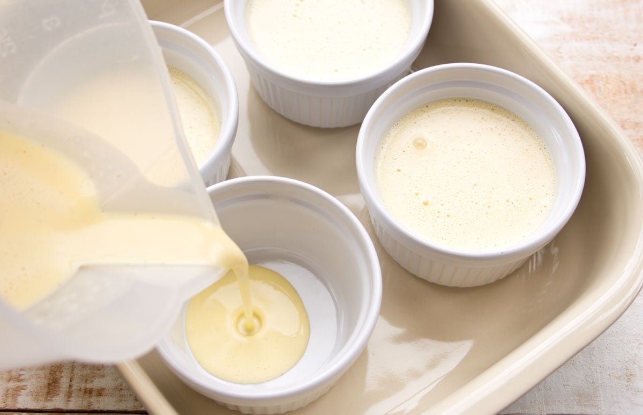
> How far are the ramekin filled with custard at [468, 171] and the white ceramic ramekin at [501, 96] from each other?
0.038 m
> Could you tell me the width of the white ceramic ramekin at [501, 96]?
0.091 m
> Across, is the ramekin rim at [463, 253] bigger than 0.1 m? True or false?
False
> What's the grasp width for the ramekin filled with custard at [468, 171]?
0.089 m
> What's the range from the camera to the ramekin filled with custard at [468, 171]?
0.419 m
